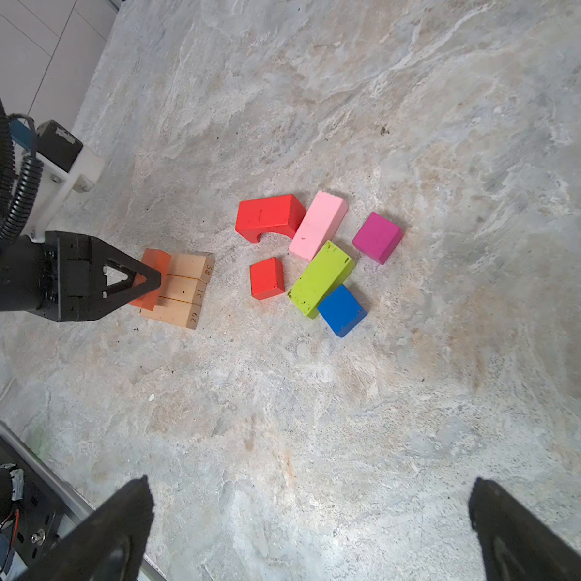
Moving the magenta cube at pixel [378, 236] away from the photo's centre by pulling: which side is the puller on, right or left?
Right
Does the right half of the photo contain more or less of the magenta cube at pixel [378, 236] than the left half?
More
